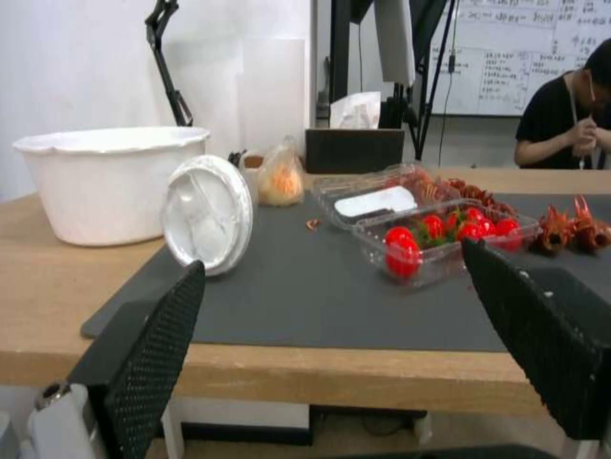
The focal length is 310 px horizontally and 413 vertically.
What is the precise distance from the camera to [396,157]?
732mm

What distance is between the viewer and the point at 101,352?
0.247 feet

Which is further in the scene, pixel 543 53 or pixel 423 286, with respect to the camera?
pixel 543 53

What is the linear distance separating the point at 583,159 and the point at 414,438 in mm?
1503

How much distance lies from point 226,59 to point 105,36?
324mm

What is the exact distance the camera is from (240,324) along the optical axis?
0.823 feet

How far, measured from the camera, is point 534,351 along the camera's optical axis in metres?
0.08

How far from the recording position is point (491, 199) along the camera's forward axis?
44.1cm

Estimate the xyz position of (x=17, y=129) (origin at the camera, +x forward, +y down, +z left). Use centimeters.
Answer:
(88.3, -22.3, 82.2)

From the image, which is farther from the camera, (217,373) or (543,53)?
(543,53)

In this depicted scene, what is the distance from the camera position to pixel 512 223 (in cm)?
35.3

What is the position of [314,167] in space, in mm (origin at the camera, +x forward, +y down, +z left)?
(737, -116, -25)

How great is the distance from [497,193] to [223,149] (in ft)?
2.18

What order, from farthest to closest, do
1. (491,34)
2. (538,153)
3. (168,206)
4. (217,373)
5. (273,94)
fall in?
(491,34)
(538,153)
(273,94)
(168,206)
(217,373)

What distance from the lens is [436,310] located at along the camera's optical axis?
0.27 m

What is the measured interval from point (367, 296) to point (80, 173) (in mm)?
324

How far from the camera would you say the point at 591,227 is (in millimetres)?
354

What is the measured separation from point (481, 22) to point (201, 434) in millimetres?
2692

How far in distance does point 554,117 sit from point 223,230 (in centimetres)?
207.8

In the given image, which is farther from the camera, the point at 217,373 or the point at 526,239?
the point at 526,239

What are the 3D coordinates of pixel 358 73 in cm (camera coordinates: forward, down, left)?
(250.9, -96.9, -44.2)

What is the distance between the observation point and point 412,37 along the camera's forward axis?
4.158 ft

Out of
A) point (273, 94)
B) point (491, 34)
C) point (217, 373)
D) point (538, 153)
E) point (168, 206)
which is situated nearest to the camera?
point (217, 373)
